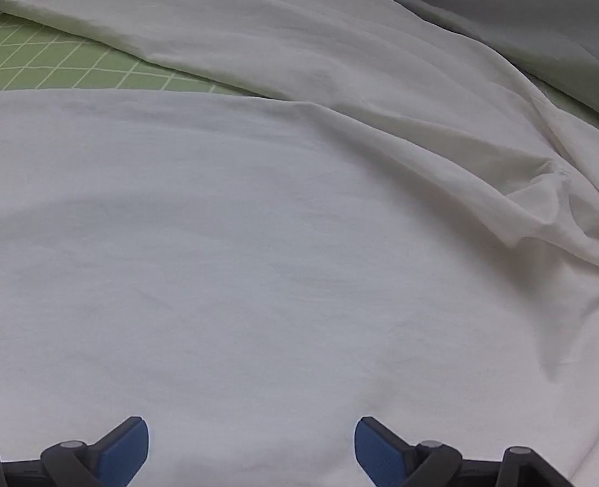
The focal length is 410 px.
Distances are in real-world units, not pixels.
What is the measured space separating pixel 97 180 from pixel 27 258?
68 mm

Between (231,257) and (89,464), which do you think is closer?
(89,464)

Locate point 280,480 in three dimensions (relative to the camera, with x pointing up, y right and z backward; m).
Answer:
(-0.112, -0.007, -0.171)

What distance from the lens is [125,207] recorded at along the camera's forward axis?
23.6cm

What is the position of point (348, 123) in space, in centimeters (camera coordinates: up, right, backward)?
(9.0, 3.7, -29.6)

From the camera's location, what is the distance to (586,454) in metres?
0.209

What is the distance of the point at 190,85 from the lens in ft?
1.046

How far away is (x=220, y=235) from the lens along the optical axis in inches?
9.39

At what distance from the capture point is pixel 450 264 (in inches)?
10.36

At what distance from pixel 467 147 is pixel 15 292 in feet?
1.104

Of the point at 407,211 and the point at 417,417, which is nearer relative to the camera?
the point at 417,417

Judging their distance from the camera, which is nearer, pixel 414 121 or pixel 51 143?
pixel 51 143

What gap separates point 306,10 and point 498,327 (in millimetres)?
394

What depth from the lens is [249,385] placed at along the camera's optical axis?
0.195 meters

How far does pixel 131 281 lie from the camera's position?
21.2 centimetres

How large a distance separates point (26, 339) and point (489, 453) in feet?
0.890

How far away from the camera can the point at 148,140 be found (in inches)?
10.66
